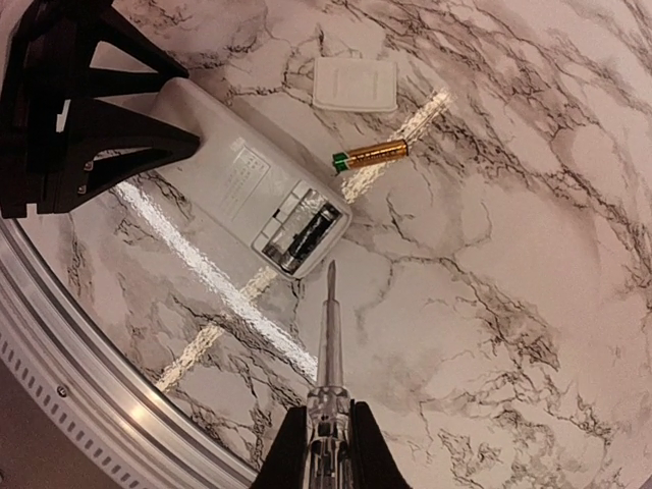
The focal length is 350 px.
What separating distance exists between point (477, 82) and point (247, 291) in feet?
0.637

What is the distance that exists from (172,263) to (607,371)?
343 mm

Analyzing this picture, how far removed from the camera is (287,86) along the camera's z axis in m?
0.194

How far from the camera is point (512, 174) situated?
195mm

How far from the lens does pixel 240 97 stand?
0.642ft

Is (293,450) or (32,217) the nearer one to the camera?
(293,450)

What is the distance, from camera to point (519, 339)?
206mm

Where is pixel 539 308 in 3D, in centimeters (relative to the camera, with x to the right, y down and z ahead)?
(15.0, 4.5, 20.3)

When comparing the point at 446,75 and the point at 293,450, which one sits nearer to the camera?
the point at 293,450

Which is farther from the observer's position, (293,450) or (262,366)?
(262,366)

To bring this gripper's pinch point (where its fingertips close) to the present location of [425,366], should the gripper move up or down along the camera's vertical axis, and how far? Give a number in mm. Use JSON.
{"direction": "down", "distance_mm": 29}

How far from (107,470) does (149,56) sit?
1.073ft

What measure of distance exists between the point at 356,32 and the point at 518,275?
185 mm

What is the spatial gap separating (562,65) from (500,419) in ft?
0.852

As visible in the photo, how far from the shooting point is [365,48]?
190 mm

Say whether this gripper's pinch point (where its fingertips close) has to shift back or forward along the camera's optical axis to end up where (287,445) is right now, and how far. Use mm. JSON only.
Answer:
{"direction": "back", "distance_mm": 23}

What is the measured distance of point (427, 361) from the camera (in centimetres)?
20.9

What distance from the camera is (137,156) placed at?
0.519ft

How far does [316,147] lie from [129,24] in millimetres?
127

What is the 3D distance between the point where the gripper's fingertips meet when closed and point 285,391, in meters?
0.131

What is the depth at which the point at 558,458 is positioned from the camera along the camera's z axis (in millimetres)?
216

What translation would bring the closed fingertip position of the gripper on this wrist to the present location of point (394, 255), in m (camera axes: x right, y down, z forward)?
(0.043, -0.043, 0.109)

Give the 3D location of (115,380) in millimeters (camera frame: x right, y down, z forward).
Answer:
(-151, 103, 219)

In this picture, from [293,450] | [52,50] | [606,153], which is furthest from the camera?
[606,153]

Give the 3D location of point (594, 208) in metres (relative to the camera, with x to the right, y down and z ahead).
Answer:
(0.195, -0.024, 0.195)

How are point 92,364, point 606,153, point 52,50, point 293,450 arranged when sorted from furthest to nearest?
point 92,364, point 606,153, point 52,50, point 293,450

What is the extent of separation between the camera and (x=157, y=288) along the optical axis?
210mm
